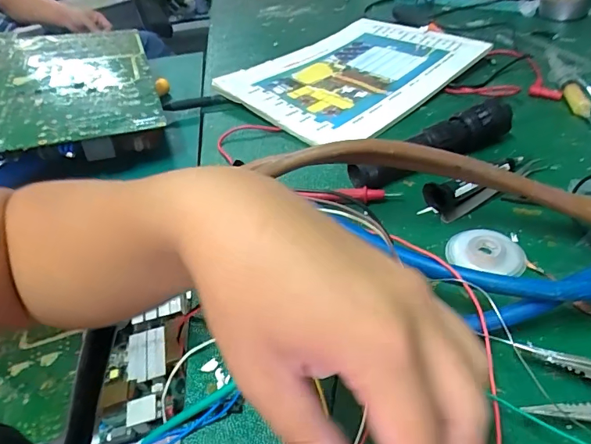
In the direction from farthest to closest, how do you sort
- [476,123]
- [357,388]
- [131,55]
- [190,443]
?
[131,55]
[476,123]
[190,443]
[357,388]

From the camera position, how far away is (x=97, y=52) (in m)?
0.634

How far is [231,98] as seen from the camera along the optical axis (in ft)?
1.780

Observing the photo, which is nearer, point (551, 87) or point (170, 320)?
point (551, 87)

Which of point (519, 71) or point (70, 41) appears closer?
point (519, 71)

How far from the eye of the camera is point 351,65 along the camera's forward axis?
0.581m

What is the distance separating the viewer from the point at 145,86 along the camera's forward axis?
1.693 feet

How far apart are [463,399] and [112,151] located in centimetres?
39.7

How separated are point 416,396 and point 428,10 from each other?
2.540ft

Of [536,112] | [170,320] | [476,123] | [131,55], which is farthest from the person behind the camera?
[170,320]

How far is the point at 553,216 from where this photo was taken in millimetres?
349

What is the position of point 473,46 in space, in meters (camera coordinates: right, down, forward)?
(0.227, -0.224, 0.569)

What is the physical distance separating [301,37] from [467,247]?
54.5 cm

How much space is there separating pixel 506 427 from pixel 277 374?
0.484 ft

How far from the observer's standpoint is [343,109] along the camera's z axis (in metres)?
0.501

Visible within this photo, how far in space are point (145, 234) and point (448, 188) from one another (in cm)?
24.6

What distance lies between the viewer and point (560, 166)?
396 millimetres

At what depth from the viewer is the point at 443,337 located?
15.5cm

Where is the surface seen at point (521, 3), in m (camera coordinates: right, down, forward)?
(0.369, -0.356, 0.727)

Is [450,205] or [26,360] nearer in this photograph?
[450,205]

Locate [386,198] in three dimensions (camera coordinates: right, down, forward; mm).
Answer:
(78, -20, 380)

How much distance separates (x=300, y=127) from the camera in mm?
488

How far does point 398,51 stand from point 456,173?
337mm
